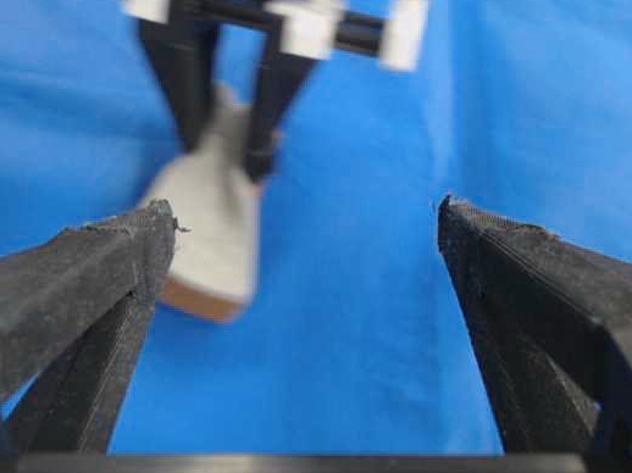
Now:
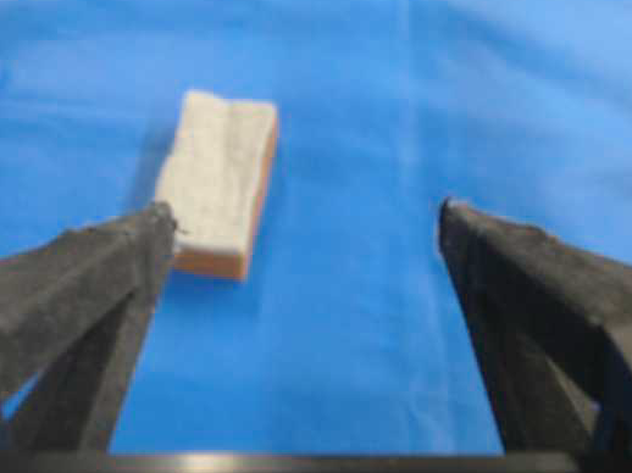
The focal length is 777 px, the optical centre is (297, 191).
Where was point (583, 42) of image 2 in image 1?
out of view
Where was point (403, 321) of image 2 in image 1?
[433, 359]
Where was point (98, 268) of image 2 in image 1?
on the gripper
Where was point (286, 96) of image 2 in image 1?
hidden
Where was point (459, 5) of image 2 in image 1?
out of view
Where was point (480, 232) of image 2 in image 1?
on the gripper
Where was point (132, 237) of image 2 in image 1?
on the gripper
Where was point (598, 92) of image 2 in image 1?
out of view
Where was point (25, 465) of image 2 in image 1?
on the gripper
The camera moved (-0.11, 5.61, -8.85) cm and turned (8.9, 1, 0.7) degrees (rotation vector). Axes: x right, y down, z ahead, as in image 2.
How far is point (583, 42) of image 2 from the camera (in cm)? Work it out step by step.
Same point in image 1: out of view, so can't triangulate
Depth ≈ 60.1 cm
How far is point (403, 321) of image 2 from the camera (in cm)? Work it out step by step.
Same point in image 1: (433, 359)
Lens distortion: small
Without the rotation = (433, 359) rotated by (-8.9, -1, -0.7) degrees = (428, 488)
Disparity in y = 488 - 321 = 167 px
Pixels from centre = 488 - 191 = 297 px
Depth = (focal length · move down - pixels from centre · move ahead) / disparity = (777 · 5.61 - 297 · (-8.85)) / 167 = (4358.97 - (-2628.45)) / 167 = 6987.42 / 167 = 41.8 cm
